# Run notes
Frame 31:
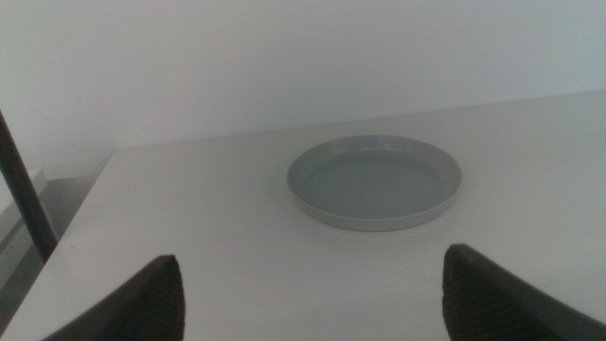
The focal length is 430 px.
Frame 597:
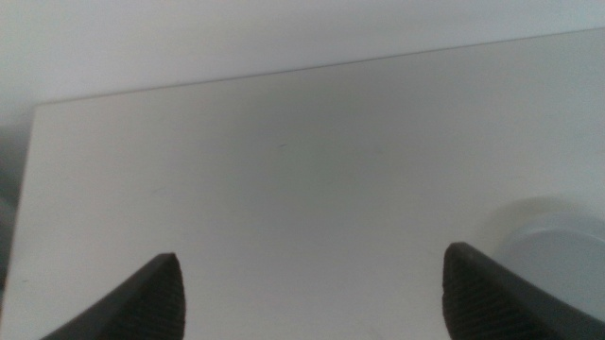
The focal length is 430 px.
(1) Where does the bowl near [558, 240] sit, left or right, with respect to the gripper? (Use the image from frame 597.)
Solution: right
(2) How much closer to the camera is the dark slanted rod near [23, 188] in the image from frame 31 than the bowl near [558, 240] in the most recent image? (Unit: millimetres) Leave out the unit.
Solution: 61
